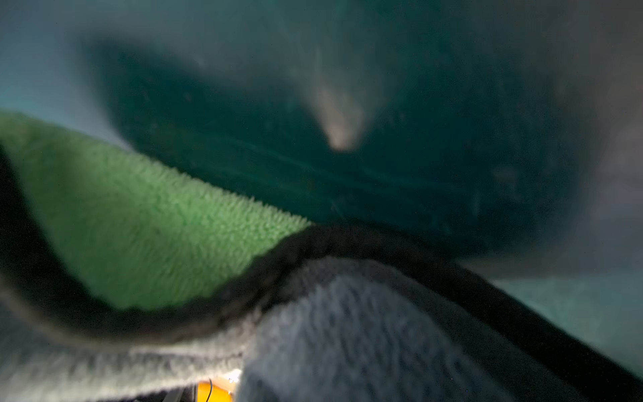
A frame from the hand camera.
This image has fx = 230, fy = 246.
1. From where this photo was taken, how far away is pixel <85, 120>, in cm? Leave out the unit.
7.0
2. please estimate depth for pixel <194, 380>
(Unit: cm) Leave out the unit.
7.1
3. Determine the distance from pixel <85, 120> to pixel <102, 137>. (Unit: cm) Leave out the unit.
0.6
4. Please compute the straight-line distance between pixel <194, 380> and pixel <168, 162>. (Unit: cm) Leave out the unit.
6.5
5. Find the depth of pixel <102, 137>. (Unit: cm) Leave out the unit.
7.2
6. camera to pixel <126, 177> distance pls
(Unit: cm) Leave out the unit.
6.7
